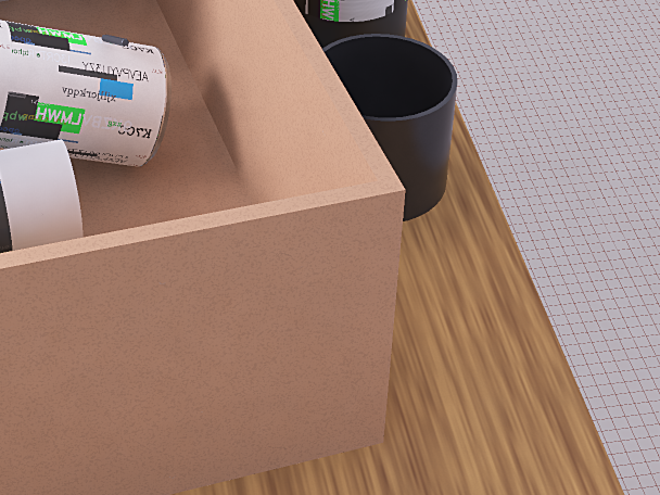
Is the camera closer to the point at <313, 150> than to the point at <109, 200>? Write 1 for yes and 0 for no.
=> 1
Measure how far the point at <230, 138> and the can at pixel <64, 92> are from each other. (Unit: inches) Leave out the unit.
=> 4.6
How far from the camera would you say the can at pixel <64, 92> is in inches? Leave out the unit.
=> 34.9
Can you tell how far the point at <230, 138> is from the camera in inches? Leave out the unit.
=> 37.7
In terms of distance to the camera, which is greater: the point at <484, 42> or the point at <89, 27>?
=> point at <484, 42>
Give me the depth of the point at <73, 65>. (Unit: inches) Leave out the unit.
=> 35.1
